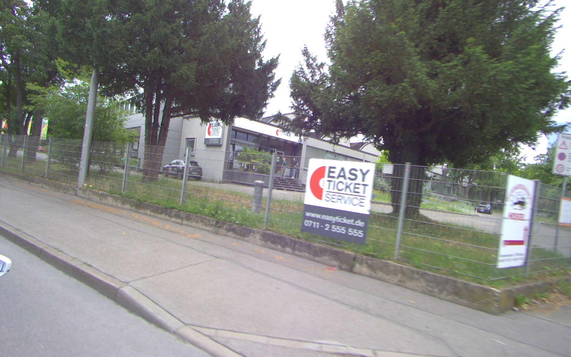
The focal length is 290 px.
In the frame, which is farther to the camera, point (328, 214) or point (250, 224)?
point (250, 224)

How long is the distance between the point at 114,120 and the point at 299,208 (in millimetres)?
11322

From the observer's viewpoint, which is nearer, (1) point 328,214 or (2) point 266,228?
(1) point 328,214

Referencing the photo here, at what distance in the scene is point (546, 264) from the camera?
5.83 meters

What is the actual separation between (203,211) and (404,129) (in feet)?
19.3

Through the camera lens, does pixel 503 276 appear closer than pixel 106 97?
Yes

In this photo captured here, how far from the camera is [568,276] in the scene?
5.22m

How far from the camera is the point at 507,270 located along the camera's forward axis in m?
4.60

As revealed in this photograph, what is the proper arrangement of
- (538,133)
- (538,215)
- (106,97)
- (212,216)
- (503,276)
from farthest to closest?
(106,97) → (538,133) → (212,216) → (538,215) → (503,276)

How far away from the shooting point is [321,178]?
5.26m

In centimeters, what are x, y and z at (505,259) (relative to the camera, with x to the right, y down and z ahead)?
(309, 100, 416)

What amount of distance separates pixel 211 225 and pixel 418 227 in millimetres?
5361

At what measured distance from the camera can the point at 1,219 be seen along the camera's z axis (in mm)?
5736

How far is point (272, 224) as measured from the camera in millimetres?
6175

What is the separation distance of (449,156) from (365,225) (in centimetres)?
498

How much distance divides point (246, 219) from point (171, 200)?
2479 mm

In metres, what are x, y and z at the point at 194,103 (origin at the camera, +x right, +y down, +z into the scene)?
(-3.61, -3.11, 11.45)

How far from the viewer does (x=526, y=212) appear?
440cm

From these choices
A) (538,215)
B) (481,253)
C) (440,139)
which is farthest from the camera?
(440,139)

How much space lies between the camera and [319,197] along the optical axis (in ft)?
17.3

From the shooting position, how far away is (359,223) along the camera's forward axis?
4.85 metres

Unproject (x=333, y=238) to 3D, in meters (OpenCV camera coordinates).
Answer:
(0.80, 0.86, 5.08)

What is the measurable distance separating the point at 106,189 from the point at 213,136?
1597cm
